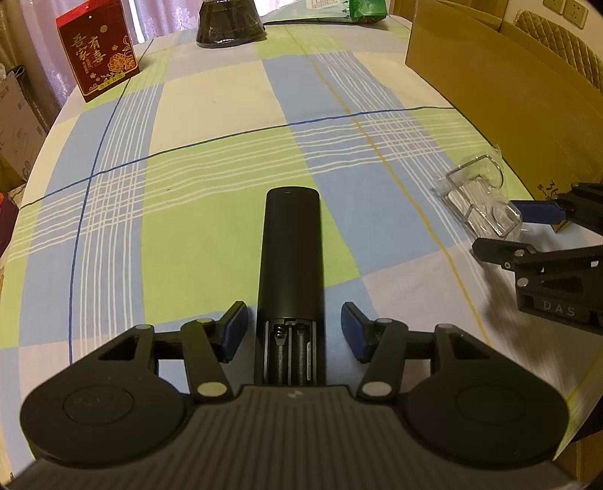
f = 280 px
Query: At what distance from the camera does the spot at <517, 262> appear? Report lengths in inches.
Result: 5.0 inches or so.
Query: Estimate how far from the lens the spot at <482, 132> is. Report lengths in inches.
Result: Roughly 10.5 inches.
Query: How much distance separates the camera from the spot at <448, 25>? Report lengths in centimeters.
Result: 23.4 centimeters or so.
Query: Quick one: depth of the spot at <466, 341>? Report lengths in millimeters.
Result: It's about 77 millimeters away.
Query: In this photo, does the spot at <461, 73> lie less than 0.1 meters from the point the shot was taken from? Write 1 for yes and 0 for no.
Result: 0
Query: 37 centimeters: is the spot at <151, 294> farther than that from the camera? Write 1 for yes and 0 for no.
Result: 0
